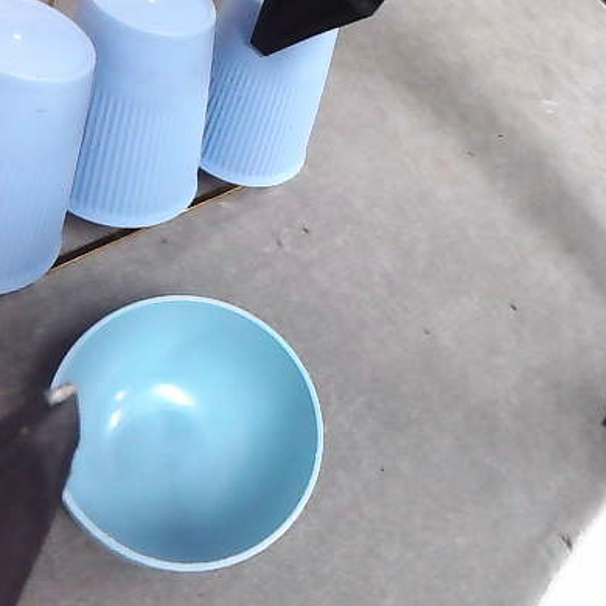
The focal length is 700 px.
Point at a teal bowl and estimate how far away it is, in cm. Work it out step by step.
Pixel: (198, 462)
Edges: (177, 297), (203, 569)
Apparent span = √((203 - 177)² + (569 - 297)²) = 273 px
Real span ≈ 12.2 cm
Depth = focal length · real span / apparent span = 700 · 12.2 / 273 = 31.3 cm
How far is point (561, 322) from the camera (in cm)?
53.7
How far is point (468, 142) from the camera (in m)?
0.62
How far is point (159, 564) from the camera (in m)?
0.27
